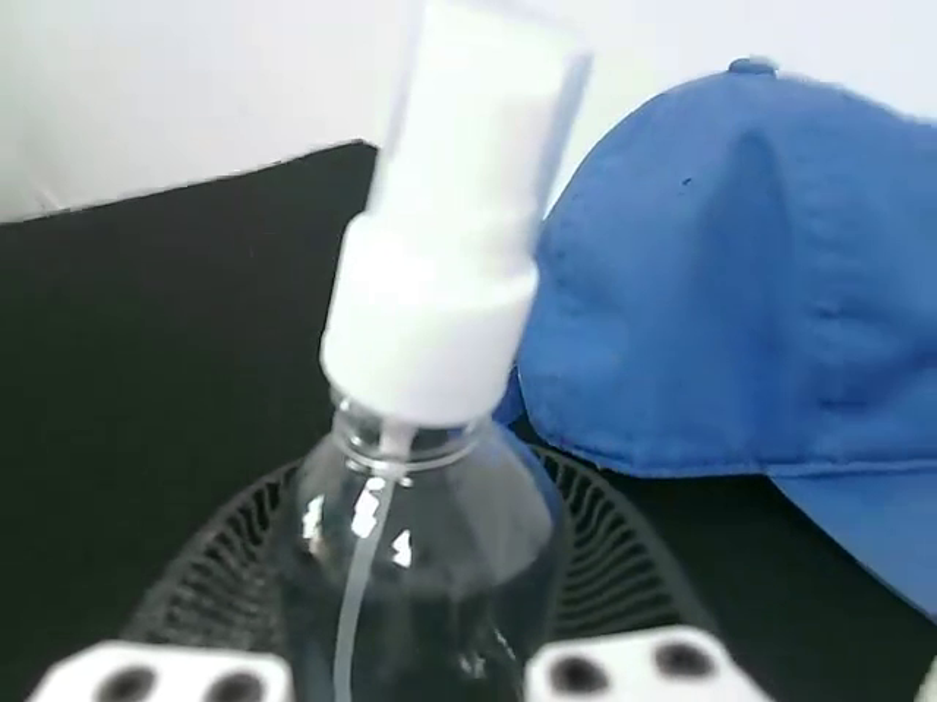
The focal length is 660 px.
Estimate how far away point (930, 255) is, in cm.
19.0
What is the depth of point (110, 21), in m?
0.636
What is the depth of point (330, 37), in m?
0.500
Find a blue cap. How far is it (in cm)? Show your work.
Pixel: (732, 293)
Edges: (721, 475), (857, 97)
Apparent span = √((857 − 721)² + (475 − 97)²) = 402 px
Physical span ≈ 12.6 cm
Distance from the camera = focal length × physical span / apparent span = 660 × 12.6 / 402 = 20.7 cm
